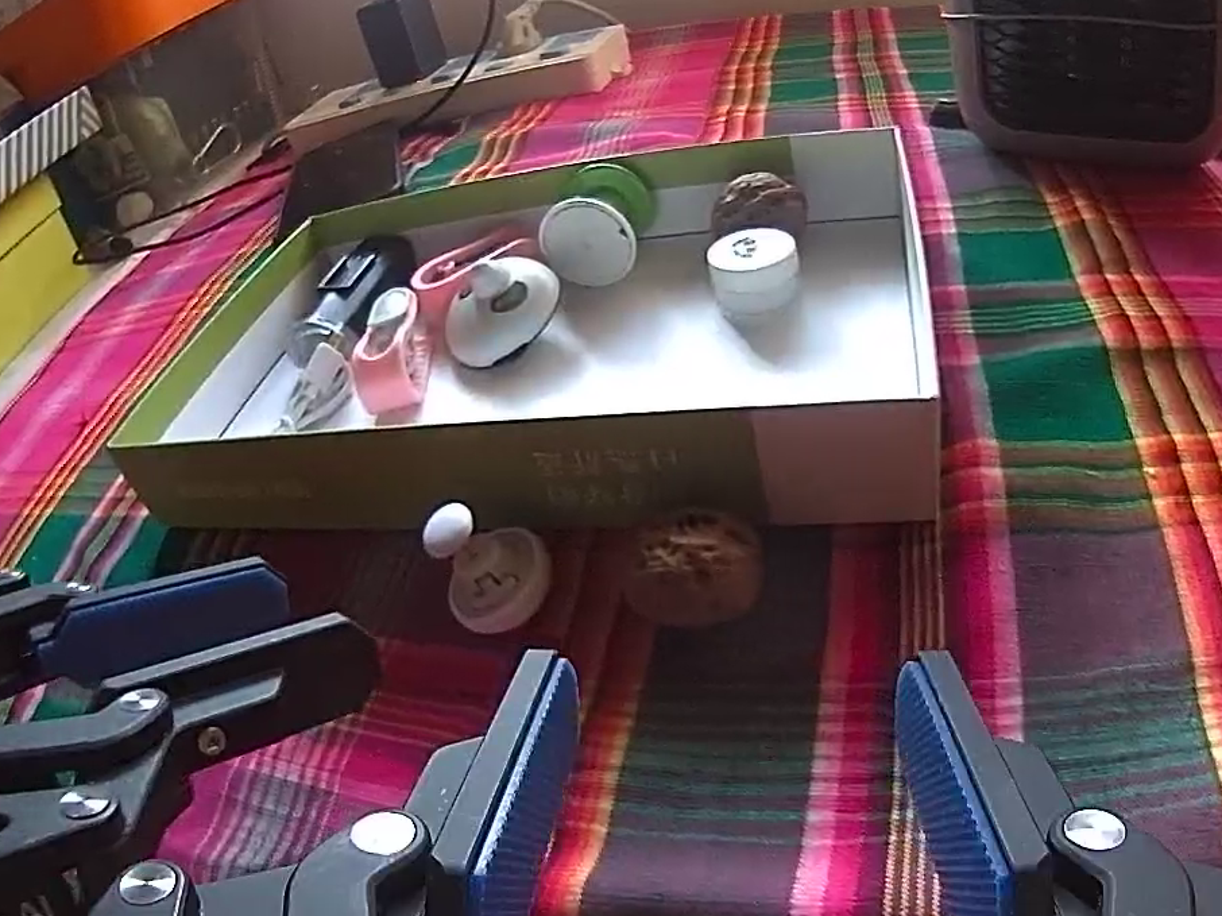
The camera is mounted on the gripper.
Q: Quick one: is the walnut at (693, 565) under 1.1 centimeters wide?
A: nope
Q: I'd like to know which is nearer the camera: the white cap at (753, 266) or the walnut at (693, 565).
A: The walnut, by the look of it.
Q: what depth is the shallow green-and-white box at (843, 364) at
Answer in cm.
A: Estimated at 22.5 centimeters.
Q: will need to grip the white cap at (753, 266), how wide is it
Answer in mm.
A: The white cap at (753, 266): about 26 millimeters.
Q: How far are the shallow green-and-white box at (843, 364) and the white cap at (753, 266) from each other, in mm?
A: They're about 40 millimeters apart.
